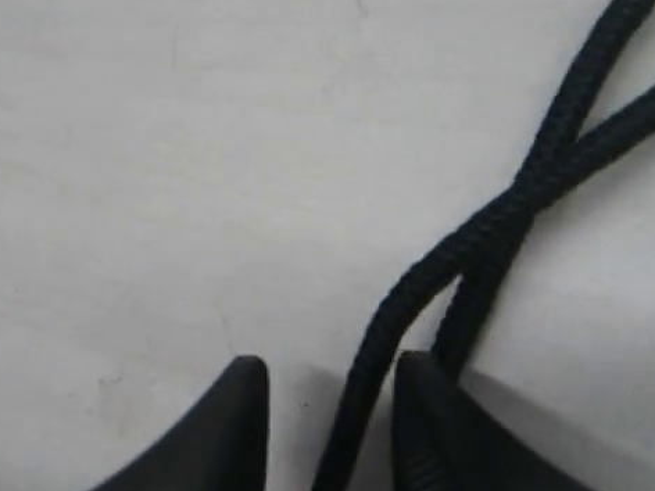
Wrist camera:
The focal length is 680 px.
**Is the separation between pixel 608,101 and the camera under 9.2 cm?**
no

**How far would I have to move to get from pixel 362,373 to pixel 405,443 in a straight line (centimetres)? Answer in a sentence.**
The 3D distance between pixel 362,373 and pixel 405,443 comes to 1.7 cm.

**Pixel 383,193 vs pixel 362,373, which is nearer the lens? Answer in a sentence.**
Of pixel 383,193 and pixel 362,373, the lower depth value goes to pixel 362,373.

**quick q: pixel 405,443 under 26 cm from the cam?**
yes

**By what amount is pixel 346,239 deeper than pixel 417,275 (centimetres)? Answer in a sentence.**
The extra depth of pixel 346,239 over pixel 417,275 is 2.6 cm.

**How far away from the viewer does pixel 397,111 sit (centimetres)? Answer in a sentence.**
In camera coordinates, pixel 397,111 has a depth of 14.7 cm.

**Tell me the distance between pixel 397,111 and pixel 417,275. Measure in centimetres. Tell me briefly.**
Straight-line distance, pixel 397,111 to pixel 417,275: 4.4 cm.

